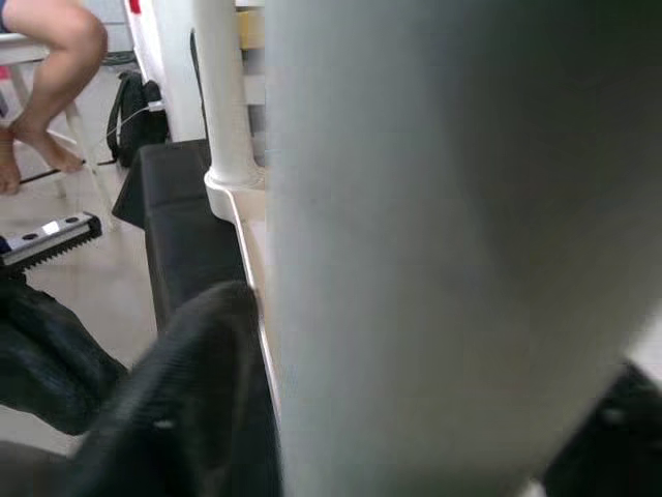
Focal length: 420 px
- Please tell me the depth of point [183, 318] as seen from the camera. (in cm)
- About 7.3 cm from the camera.
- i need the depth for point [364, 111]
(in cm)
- Looks like 5.8 cm.
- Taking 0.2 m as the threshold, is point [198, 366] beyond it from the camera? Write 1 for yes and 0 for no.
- 0
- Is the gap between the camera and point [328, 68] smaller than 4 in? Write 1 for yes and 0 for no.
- 1
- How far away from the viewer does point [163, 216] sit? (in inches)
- About 16.2 in from the camera.
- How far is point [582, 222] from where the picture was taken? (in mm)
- It's about 43 mm away.
